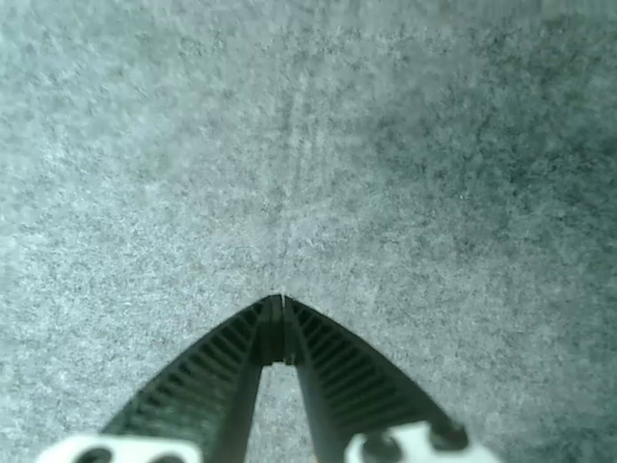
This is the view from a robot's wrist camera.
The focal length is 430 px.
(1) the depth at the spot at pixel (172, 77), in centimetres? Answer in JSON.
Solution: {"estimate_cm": 19.4}
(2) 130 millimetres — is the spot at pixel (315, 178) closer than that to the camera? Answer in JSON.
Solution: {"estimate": false}
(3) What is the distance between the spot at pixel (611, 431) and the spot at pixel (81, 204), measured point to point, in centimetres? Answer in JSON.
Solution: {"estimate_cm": 26.9}
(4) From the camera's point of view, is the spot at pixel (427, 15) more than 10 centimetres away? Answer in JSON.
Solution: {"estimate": true}
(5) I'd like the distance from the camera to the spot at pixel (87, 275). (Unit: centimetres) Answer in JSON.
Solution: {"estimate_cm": 21.8}
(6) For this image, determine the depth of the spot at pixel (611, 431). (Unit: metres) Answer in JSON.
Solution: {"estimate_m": 0.196}
